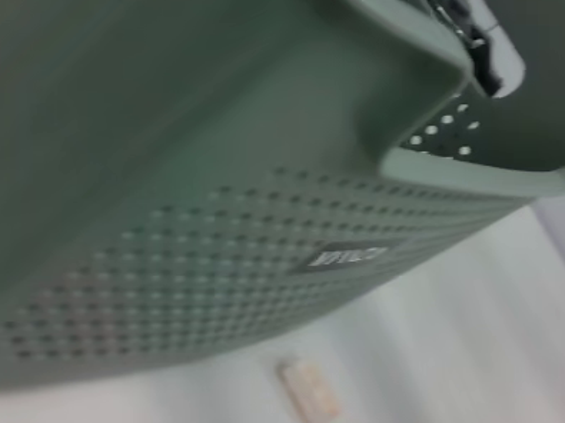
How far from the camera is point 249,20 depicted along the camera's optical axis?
0.150 meters

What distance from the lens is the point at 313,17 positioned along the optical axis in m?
0.152

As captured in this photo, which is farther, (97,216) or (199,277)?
(199,277)

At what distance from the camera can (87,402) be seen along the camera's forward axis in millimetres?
315

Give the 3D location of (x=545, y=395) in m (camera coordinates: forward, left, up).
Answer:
(0.672, -0.192, -0.135)

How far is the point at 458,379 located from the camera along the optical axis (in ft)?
1.871

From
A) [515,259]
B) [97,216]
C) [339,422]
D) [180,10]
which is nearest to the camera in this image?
[180,10]

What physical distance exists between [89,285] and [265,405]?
19.4cm

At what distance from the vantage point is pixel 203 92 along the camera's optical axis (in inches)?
6.33

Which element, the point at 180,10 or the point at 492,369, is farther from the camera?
the point at 492,369

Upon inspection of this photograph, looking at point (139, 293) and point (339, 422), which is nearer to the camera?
point (139, 293)

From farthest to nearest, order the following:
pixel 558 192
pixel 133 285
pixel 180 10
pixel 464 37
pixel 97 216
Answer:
pixel 464 37 > pixel 558 192 > pixel 133 285 > pixel 97 216 > pixel 180 10

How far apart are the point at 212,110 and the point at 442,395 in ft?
1.342

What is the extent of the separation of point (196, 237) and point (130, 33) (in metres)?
0.082

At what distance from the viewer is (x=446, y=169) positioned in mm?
253

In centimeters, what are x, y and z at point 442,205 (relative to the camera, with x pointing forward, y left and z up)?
(30.0, -5.4, 0.2)

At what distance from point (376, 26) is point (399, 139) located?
4.5cm

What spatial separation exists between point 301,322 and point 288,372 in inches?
1.30

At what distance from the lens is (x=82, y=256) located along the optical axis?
204mm

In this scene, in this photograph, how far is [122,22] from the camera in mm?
150

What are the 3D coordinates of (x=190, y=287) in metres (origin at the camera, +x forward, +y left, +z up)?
(0.257, 0.027, -0.023)

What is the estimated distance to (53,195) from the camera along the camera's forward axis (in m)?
0.179

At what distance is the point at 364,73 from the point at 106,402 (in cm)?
19.4
